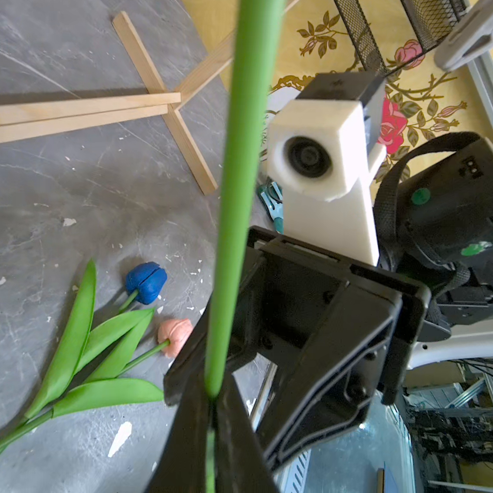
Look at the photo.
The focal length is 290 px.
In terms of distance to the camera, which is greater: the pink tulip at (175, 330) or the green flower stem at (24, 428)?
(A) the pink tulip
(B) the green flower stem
A
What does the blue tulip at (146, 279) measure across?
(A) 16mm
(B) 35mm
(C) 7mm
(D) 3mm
B
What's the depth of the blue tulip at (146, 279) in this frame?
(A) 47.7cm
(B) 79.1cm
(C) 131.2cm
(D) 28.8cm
D
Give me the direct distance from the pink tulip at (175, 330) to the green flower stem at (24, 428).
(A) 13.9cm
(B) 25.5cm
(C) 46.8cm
A
